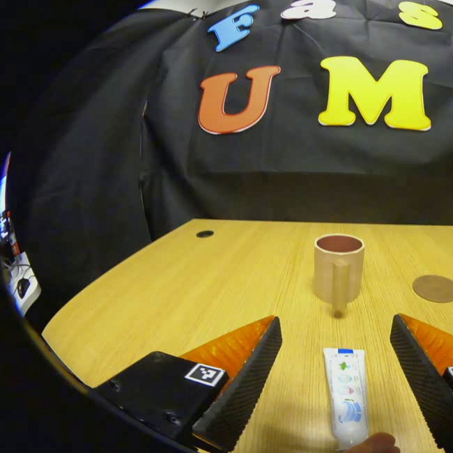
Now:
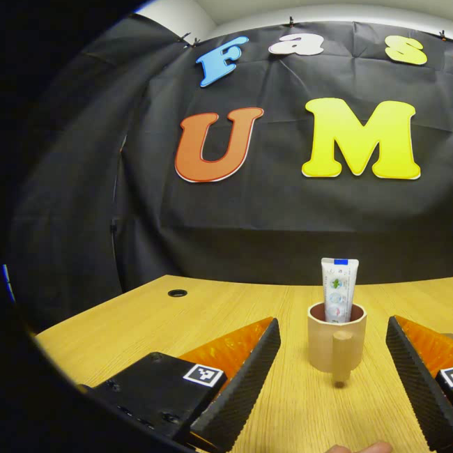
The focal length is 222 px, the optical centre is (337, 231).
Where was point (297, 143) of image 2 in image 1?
[314, 96]
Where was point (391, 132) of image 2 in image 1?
[403, 87]
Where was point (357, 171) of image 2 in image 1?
[370, 120]
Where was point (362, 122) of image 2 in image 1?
[376, 77]
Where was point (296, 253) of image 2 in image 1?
[313, 192]
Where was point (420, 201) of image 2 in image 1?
[430, 151]
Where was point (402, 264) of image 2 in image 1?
[409, 208]
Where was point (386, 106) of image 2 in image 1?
[399, 64]
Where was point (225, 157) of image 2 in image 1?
[246, 110]
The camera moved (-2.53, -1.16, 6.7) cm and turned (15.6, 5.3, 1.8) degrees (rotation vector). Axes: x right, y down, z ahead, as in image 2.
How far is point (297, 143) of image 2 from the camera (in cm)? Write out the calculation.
Match in image 1: (314, 96)
Lens distortion: too large to triangulate
Depth by eye ≈ 57.2 cm
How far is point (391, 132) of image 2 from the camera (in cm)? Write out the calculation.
Match in image 1: (403, 87)
Lens distortion: too large to triangulate
Depth by eye ≈ 59.2 cm
